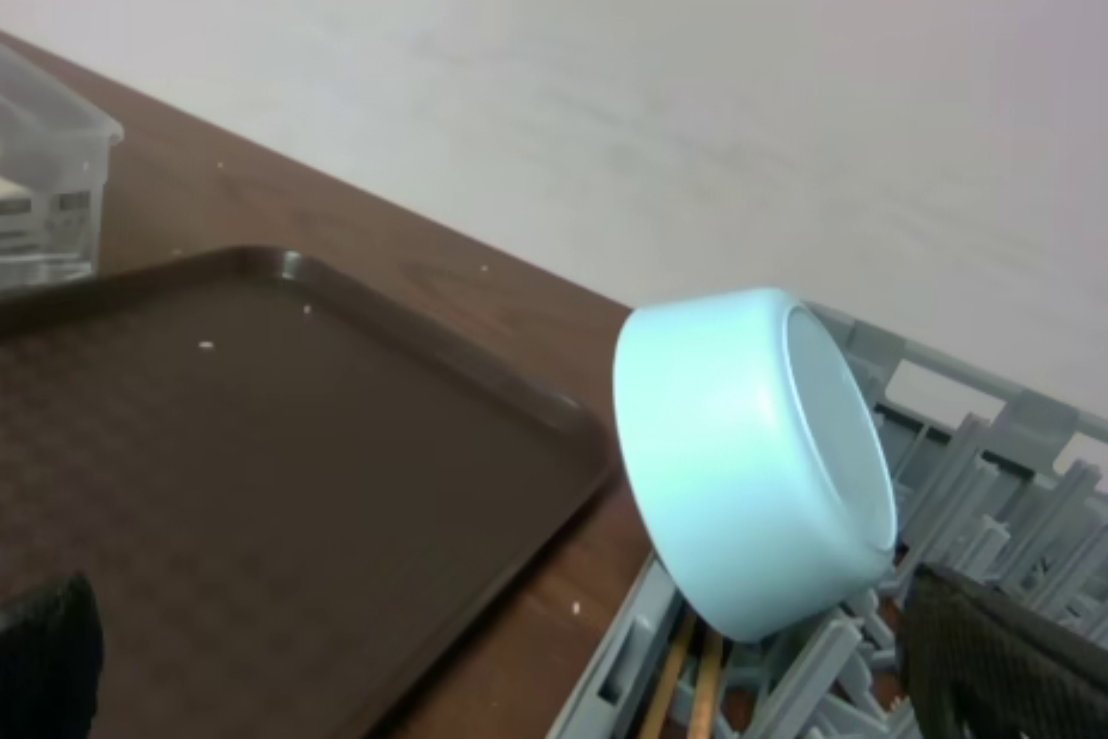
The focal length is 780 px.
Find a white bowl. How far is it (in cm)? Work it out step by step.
Pixel: (747, 441)
Edge pixels: (700, 299), (805, 615)
Size in the image = √((805 - 700)² + (615 - 299)²) = 333 px
True size ≈ 9.9 cm
Depth = focal length × true size / size in the image = 780 × 9.9 / 333 = 23.2 cm
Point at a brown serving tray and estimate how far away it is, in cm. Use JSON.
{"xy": [202, 429], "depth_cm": 37.9}
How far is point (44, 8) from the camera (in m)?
0.85
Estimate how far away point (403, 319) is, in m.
0.51
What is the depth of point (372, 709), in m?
0.27
